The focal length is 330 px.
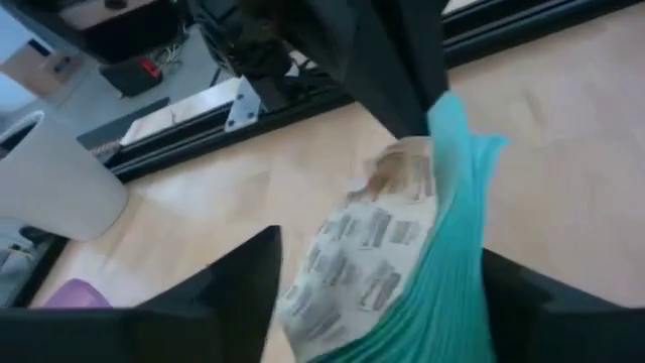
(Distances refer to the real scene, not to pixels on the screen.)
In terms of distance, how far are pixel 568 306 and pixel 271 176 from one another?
31.7 cm

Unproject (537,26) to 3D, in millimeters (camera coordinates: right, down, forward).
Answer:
(199, -147, 301)

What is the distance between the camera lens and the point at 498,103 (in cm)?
28.0

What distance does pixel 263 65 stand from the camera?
356mm

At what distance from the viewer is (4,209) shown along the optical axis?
1.203ft

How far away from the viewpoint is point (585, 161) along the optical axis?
0.22m

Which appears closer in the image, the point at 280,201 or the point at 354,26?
the point at 354,26

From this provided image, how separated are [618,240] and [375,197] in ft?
0.59

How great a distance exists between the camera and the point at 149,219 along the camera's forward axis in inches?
16.26

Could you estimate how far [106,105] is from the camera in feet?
12.91

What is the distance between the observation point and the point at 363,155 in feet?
1.03

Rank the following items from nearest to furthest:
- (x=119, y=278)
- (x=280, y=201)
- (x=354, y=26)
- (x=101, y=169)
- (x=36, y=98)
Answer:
(x=354, y=26)
(x=280, y=201)
(x=119, y=278)
(x=101, y=169)
(x=36, y=98)

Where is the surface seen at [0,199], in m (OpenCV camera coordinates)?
(-0.354, 0.016, 0.353)

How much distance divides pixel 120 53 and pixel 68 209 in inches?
15.04

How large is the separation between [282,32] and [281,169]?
0.24 m

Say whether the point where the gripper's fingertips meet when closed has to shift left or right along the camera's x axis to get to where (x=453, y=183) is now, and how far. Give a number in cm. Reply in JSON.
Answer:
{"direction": "right", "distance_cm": 2.1}

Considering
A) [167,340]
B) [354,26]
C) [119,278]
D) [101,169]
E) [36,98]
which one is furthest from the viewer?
[36,98]

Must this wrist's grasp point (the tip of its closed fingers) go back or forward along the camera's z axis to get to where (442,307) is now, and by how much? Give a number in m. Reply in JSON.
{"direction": "back", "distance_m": 0.036}

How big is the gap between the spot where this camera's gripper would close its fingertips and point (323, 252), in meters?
0.02

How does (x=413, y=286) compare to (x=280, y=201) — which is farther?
(x=280, y=201)

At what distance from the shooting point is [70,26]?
0.10 meters

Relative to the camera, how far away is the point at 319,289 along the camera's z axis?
0.09m

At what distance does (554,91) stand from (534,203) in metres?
0.11

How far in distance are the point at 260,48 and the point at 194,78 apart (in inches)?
127.35

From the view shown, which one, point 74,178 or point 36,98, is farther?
point 36,98

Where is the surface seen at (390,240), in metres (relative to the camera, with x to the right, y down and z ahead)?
(0.016, 0.014, 0.081)

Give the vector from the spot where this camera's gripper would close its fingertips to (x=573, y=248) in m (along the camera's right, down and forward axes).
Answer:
(0.137, 0.019, 0.081)
